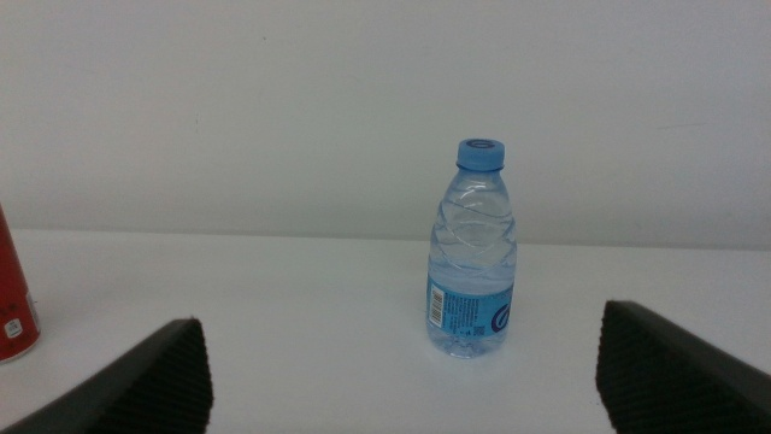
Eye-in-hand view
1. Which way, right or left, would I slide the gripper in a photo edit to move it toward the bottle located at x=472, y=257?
right
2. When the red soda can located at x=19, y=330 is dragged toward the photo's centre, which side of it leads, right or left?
right
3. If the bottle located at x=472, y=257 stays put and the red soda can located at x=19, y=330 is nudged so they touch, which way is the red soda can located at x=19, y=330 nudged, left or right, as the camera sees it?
right
